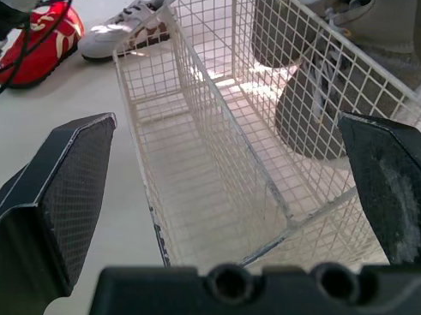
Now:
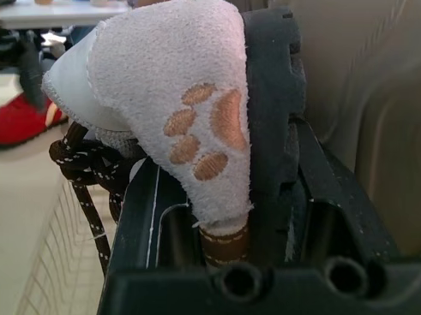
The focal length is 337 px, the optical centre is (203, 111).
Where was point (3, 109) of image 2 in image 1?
[11, 50]
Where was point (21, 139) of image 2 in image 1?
[41, 75]
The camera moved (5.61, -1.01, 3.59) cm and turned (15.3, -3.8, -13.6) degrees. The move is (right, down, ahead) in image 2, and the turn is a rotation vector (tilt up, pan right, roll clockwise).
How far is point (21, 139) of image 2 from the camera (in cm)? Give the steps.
Match in image 1: (41, 75)
Lens distortion: small
Corrected for the turn = (41, 75) rotated by (-15.3, 3.8, 13.6) degrees = (71, 131)
Shift in x = 71 − 21 = 50 px
Pixels from centre = 71 − 203 = -132 px
Depth = (focal length × move right − pixels from centre × move ahead) ÷ shift = (337 × 5.61 − (-132) × 3.59) ÷ 50 = (1890.57 − (-473.88)) ÷ 50 = 2364.45 ÷ 50 = 47.3 cm
